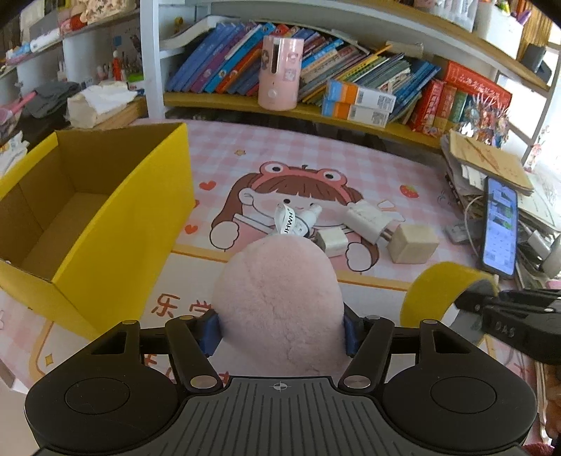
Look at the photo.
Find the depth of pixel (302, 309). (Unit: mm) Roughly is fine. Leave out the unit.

111

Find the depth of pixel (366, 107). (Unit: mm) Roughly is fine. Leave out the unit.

480

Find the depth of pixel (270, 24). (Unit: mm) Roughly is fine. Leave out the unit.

427

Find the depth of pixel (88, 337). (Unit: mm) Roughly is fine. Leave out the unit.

184

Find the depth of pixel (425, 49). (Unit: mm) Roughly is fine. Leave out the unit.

495

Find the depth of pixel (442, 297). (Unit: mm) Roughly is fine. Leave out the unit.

165

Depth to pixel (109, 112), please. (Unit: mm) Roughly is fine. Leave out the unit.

413

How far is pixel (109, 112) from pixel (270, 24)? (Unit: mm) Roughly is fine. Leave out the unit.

397

